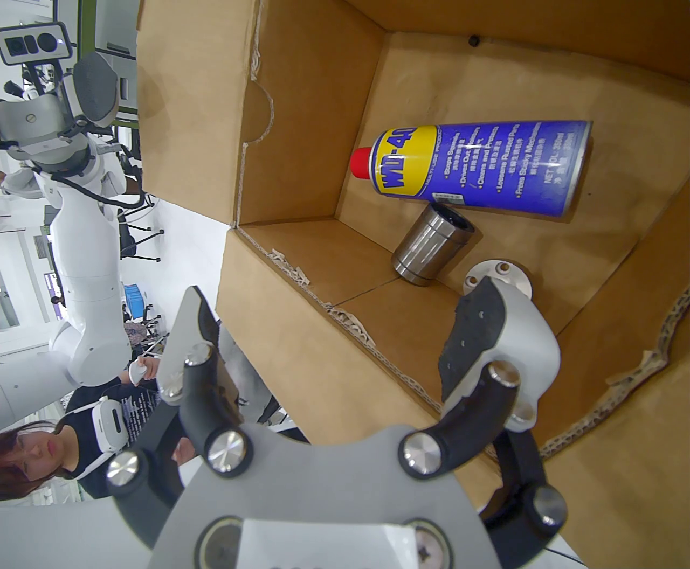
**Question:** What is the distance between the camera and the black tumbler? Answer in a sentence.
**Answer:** I can't find the black tumbler in this picture.

